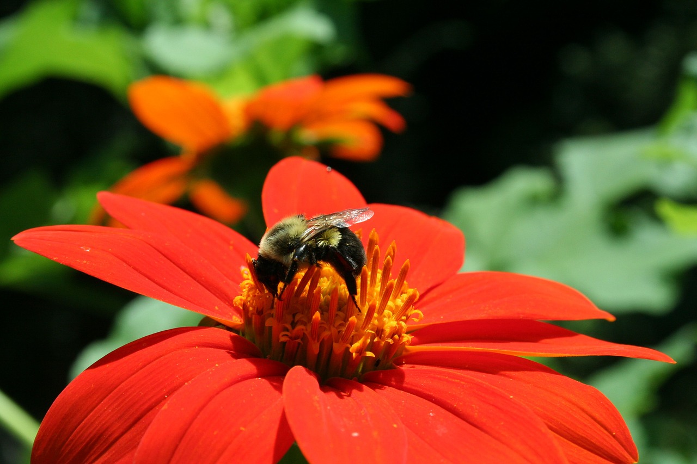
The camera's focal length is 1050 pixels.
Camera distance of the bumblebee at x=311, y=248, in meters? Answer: 0.126m.
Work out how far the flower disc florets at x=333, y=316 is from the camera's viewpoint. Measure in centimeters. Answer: 12.3cm.
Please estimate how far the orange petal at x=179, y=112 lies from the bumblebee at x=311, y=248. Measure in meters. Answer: 0.068m.
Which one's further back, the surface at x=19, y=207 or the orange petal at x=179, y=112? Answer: The surface at x=19, y=207.
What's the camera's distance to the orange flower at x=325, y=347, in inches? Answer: 4.8in.
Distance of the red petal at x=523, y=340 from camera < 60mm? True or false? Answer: False.
